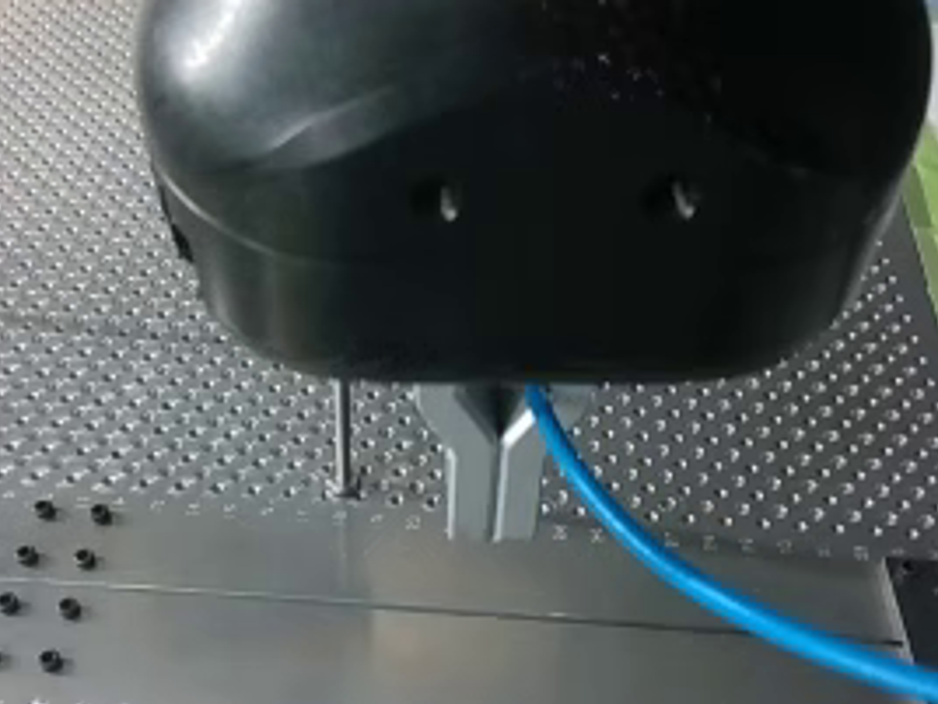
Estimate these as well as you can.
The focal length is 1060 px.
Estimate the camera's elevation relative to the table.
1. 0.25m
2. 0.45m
2
